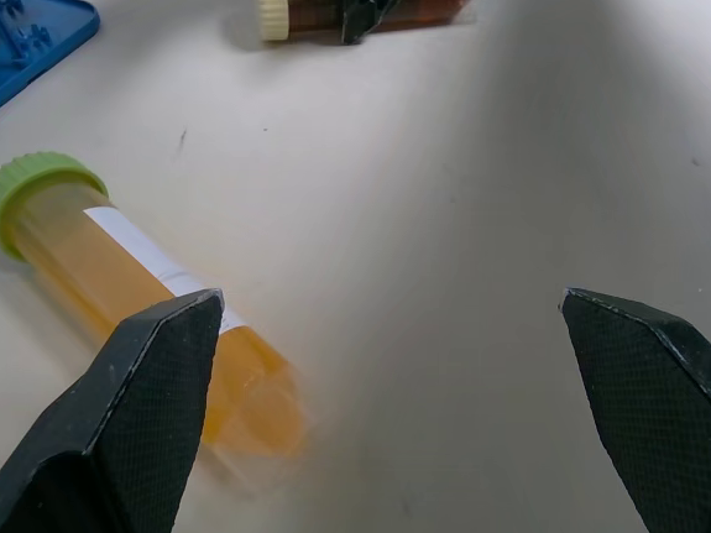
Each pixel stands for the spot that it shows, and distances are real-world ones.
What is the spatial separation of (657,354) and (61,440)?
80 millimetres

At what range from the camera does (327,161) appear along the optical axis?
18.0cm

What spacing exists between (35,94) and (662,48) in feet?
0.923

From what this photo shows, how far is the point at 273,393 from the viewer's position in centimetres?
11.3

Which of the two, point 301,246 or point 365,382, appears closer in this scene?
point 365,382

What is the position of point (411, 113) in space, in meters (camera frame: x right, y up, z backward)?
(0.022, 0.062, -0.197)

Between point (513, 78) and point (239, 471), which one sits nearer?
point (239, 471)

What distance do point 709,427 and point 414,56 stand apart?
0.651 ft

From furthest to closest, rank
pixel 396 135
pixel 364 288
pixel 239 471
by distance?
1. pixel 396 135
2. pixel 364 288
3. pixel 239 471

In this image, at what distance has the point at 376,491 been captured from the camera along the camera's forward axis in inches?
4.53

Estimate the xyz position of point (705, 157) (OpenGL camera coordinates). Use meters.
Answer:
(0.134, 0.042, -0.187)

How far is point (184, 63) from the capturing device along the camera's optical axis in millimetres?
215

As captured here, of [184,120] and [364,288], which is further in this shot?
[184,120]

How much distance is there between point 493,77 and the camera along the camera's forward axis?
213mm

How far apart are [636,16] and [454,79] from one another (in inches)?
4.42

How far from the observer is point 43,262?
13.3 cm

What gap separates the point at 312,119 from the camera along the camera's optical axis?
194 millimetres

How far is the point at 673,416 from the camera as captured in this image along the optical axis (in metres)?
0.068

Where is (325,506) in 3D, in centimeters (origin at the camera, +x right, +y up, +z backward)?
(-0.7, -5.6, -11.3)

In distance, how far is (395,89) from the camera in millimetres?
206

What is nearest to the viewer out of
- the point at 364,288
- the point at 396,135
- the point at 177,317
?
the point at 177,317

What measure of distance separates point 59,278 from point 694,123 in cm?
23.6

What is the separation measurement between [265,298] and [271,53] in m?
0.130
